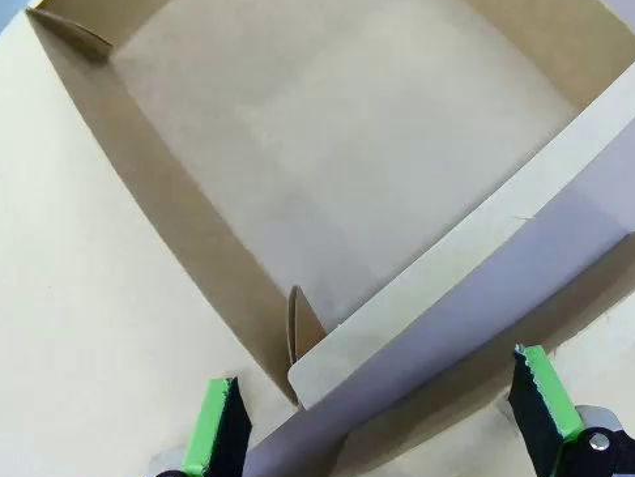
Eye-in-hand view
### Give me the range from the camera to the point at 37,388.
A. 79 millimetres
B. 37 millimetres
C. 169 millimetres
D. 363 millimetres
C

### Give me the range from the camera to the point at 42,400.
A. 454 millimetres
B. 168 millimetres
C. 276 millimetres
B

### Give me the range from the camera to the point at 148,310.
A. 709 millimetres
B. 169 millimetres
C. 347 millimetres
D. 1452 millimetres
B

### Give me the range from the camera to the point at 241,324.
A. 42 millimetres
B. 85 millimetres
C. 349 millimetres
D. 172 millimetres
D

